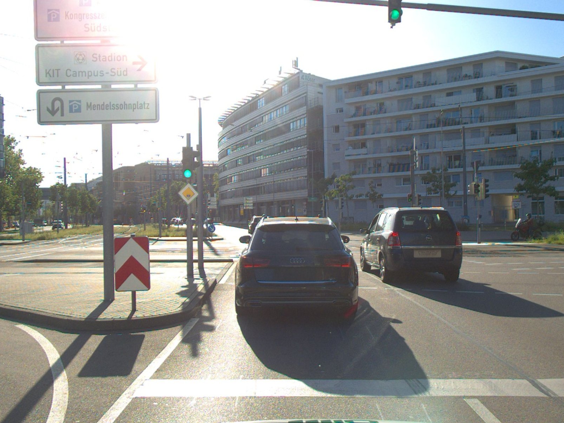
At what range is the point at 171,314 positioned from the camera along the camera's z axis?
8143 mm

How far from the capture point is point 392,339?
271 inches

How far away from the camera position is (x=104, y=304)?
28.9ft

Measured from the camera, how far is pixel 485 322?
788cm

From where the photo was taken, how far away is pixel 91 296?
32.7ft

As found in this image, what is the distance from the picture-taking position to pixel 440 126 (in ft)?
254

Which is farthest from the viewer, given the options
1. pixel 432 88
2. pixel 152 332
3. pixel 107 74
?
pixel 432 88

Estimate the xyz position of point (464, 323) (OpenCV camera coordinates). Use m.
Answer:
(2.57, 1.51, 7.96)

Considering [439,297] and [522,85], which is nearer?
[439,297]

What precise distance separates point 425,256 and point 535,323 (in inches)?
158

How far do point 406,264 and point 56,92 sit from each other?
23.7 feet

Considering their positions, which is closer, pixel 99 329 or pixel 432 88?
pixel 99 329

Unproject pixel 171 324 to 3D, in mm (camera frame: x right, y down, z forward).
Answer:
(-1560, 1528, 8137)

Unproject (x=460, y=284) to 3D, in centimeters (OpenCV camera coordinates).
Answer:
(380, 148, 1198)

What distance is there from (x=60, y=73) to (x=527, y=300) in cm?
874

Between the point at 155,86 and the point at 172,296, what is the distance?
3428 millimetres

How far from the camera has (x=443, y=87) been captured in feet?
254

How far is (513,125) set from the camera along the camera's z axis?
73.0 metres

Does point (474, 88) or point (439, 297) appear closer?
point (439, 297)

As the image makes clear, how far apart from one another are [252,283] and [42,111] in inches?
186

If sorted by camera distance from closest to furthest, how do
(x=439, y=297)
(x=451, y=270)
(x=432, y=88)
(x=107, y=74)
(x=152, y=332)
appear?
(x=152, y=332), (x=107, y=74), (x=439, y=297), (x=451, y=270), (x=432, y=88)

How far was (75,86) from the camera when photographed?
9.73 meters

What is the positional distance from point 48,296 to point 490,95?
7383 cm
